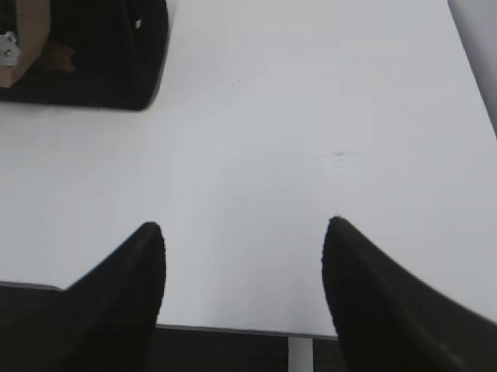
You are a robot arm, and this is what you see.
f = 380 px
- Could you work out how far sideways the hand needs to shift to line up with the bag located at <102, 54>? (in metres) A rough figure will do.
- 0.14 m left.
- Robot self-check: advance 0.5 m in gripper direction; still short of the bag located at <102, 54>? Write 1 for yes and 0 for no.
- 0
- Would you say the end effector should go up or down, in its camera view, to point directly at the bag located at <102, 54>?
- Up.
